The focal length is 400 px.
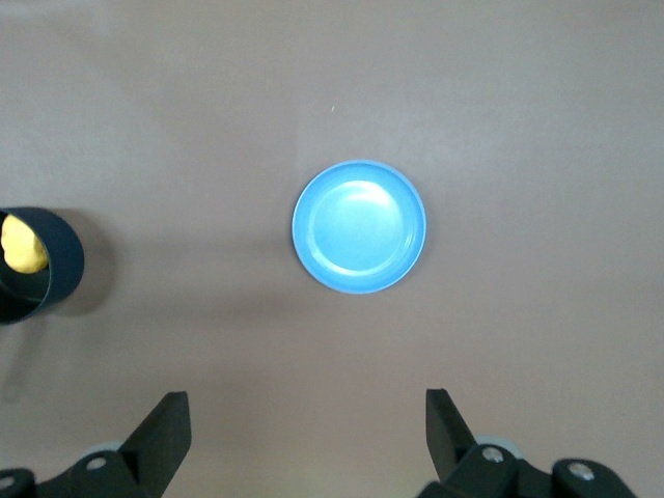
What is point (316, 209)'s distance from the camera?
0.603 meters

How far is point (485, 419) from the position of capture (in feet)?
2.166

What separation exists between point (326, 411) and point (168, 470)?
22.41 inches

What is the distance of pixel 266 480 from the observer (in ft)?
2.257

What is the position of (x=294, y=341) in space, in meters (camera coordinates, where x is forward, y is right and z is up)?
(0.647, -0.065, -0.147)

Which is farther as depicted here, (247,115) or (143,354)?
(143,354)

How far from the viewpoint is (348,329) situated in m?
0.641

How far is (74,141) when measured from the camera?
23.81 inches

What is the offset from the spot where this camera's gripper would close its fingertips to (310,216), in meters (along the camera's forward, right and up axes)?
(0.439, -0.025, 0.111)

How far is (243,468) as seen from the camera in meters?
0.685

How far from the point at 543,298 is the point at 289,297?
397 millimetres

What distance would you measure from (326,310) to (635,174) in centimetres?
50.8

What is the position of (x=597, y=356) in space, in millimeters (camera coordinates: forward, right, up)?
(639, 422, -170)

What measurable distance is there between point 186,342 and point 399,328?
13.65 inches

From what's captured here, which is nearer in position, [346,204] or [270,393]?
[346,204]

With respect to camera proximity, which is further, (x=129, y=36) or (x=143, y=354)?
(x=143, y=354)

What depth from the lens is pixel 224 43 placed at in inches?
22.73

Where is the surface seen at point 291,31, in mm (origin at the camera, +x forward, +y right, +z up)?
(573, -62, 315)

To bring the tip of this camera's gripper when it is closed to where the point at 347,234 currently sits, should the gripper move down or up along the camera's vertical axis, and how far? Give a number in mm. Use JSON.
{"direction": "up", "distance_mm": 83}

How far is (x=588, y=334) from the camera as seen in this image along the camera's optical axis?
0.633m

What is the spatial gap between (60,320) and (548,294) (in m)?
0.785

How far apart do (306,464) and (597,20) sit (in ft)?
2.674

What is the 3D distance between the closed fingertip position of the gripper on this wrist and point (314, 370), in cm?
50.9

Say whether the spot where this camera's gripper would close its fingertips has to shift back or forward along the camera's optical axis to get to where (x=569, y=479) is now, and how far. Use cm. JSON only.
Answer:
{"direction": "back", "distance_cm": 7.2}

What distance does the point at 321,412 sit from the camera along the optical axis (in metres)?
0.665
